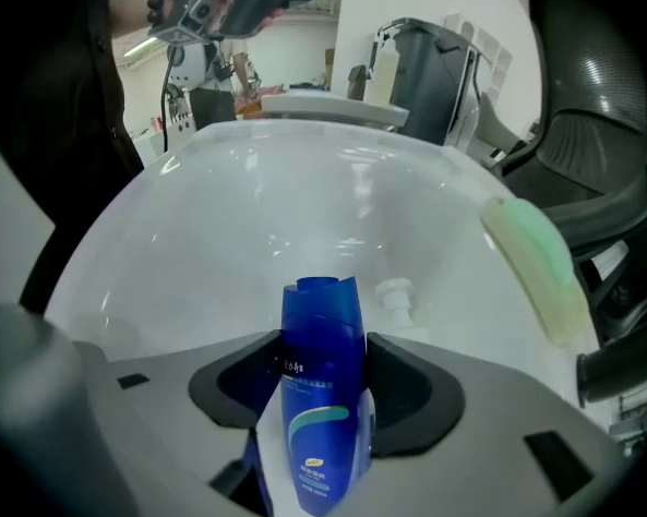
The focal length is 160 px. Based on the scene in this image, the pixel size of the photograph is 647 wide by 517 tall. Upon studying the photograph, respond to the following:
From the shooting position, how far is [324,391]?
0.233 ft

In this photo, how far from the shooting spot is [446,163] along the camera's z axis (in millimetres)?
169

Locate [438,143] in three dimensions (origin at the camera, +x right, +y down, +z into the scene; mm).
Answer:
(718, -723, 783)

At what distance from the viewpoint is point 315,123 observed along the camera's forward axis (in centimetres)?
18.0

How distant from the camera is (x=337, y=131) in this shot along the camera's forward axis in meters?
0.181

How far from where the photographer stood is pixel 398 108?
16.39 inches

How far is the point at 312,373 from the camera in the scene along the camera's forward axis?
7.3 centimetres

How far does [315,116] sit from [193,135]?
1.401ft

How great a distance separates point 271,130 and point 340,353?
9.53 inches

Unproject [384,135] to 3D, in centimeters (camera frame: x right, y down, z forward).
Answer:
(8.6, -17.4, 19.4)

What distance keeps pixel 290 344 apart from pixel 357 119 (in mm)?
617

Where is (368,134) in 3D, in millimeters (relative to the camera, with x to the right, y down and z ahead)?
(60, -167, 187)

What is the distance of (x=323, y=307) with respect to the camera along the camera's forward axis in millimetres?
73

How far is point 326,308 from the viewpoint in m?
0.073

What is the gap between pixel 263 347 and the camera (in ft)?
0.237
